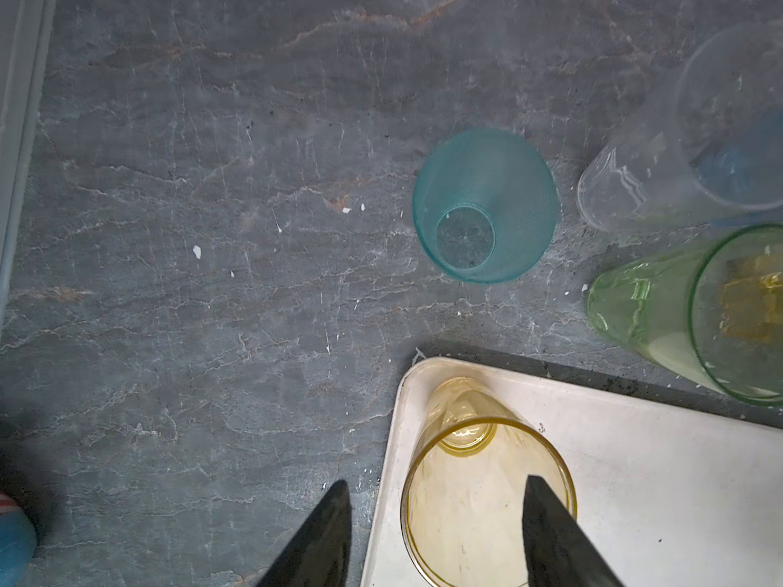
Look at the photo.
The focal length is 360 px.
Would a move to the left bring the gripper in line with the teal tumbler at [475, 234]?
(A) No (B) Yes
A
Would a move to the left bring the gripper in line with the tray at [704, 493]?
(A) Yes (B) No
B
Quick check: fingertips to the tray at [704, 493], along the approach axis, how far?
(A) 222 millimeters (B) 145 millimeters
B
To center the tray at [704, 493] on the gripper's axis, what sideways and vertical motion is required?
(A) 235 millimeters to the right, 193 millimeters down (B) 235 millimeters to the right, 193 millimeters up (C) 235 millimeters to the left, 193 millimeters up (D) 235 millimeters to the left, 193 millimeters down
A
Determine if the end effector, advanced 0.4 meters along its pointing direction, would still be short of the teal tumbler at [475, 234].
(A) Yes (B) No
B
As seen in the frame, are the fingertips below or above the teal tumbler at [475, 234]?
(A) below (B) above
A
